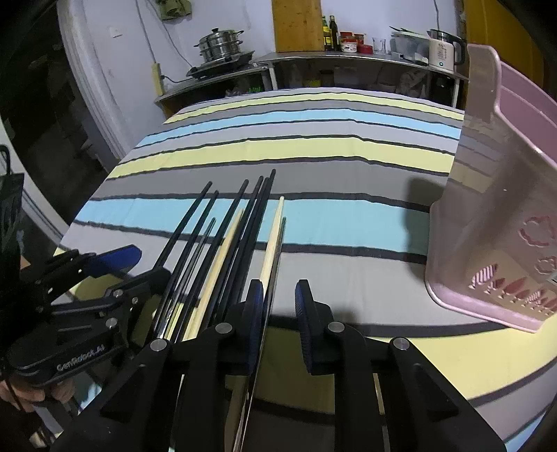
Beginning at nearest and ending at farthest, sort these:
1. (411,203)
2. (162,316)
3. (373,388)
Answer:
1. (373,388)
2. (162,316)
3. (411,203)

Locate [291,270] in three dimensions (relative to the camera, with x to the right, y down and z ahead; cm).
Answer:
(0.9, 2.4, 13.6)

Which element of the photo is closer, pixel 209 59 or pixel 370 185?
pixel 370 185

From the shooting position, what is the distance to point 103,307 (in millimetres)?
86

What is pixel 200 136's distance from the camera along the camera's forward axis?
0.304m

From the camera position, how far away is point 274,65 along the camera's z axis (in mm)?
851

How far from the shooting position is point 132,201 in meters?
0.231

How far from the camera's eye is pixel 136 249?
0.166 metres

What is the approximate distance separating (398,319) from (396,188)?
11.2cm

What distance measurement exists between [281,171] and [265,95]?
30.5 centimetres

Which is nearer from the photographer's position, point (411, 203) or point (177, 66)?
point (411, 203)

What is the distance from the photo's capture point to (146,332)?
0.123 m

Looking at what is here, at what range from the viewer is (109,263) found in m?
0.139

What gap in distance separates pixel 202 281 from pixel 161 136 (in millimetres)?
363

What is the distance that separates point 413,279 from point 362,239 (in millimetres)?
45

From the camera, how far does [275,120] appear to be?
284 mm

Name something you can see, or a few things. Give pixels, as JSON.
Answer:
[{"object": "pink slotted utensil holder", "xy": [494, 223]}]

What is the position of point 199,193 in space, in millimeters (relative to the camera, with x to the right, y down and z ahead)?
(-79, -41, 207)
